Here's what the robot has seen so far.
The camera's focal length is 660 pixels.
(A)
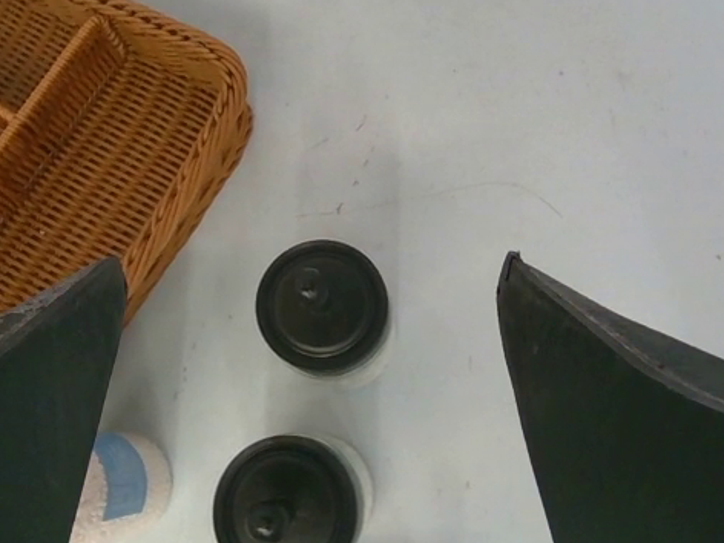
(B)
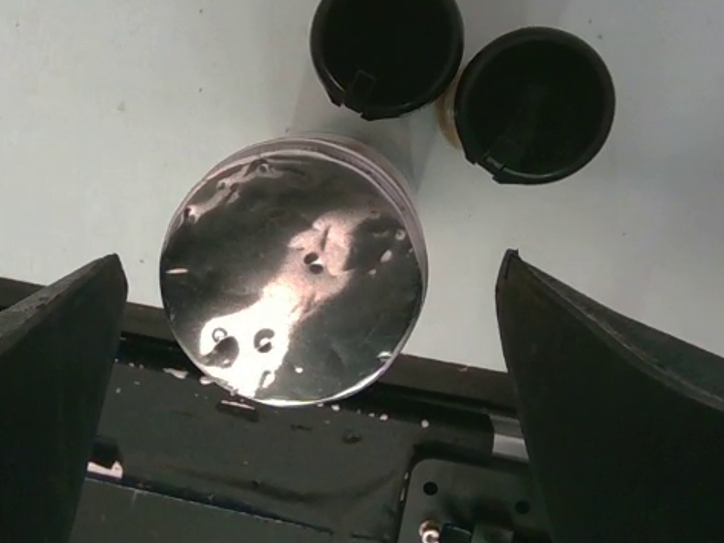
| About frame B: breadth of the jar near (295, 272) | 5.9 cm |
